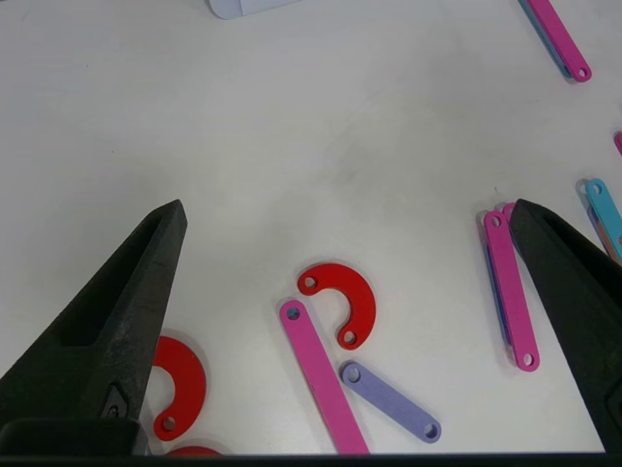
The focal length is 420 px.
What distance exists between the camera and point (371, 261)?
13.05 inches

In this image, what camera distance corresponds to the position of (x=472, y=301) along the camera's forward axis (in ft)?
1.109

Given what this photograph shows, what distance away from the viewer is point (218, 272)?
12.23 inches

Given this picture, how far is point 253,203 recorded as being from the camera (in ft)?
1.070

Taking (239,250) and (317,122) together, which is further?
(317,122)

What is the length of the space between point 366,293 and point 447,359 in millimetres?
83

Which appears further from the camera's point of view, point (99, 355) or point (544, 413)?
point (544, 413)

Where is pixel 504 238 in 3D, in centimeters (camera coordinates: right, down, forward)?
(16.0, 0.4, 34.2)

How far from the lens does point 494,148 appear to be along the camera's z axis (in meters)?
0.372

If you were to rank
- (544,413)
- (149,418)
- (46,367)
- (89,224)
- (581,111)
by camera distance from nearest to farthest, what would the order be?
(46,367) < (149,418) < (89,224) < (544,413) < (581,111)

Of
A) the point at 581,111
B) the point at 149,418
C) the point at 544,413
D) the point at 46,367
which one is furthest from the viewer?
the point at 581,111

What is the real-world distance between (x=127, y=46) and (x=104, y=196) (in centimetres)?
12.8

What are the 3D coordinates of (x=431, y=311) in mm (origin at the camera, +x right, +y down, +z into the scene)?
(96, 61, 331)

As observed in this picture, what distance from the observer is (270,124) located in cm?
34.3

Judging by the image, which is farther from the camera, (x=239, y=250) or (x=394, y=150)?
(x=394, y=150)

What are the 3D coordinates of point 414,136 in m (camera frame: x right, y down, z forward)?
(0.091, -0.084, 0.361)

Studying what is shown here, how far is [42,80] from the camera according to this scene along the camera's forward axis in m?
0.322

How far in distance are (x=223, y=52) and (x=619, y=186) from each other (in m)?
0.381

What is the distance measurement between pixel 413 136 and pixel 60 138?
282mm

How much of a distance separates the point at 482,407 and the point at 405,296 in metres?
0.104

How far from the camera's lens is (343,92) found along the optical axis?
1.180ft

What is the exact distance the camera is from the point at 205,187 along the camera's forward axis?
1.060 feet

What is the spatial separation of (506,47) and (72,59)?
0.387 meters
